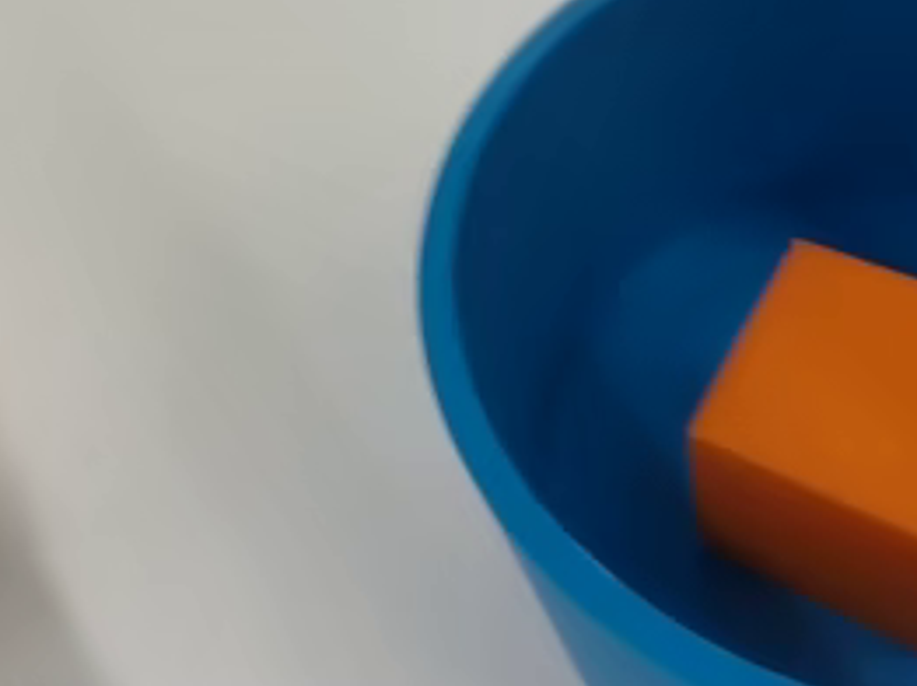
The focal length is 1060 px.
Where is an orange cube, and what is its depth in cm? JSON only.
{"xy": [866, 432], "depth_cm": 19.9}
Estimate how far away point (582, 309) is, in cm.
25.8
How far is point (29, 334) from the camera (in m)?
0.337
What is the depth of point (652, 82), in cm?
24.2
